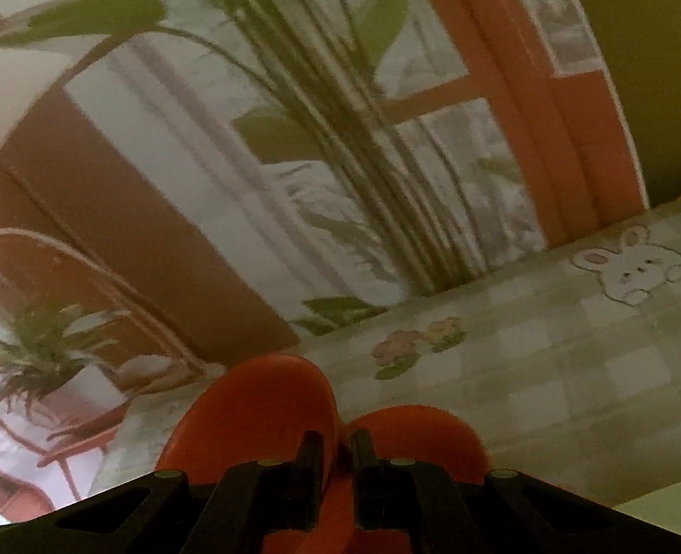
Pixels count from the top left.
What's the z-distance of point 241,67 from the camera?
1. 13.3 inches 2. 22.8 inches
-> 1.
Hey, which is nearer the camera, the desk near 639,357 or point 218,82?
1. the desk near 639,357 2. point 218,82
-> 1.
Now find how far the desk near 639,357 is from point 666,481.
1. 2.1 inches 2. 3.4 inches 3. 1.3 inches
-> 2.
